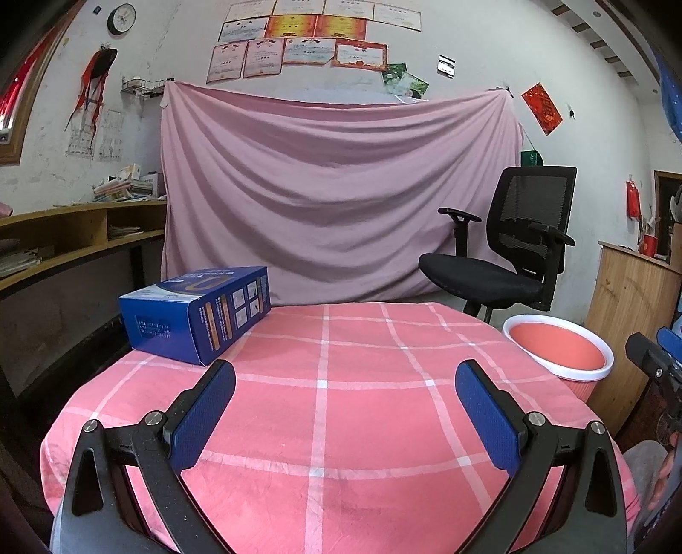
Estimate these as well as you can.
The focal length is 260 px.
camera depth of the spot at (212, 389): 84 mm
depth order the blue box @ (200, 313) vs the table @ (324, 426) - farther: the blue box
depth reading for the spot at (148, 252): 1113 mm
camera range gap the spot at (497, 213) over the spot at (510, 370): 749 mm
the table @ (324, 426) to the spot at (510, 370) dist: 231 mm
the spot at (372, 505) vs the spot at (400, 291) nearer: the spot at (372, 505)
the spot at (489, 105) depth: 1001 mm
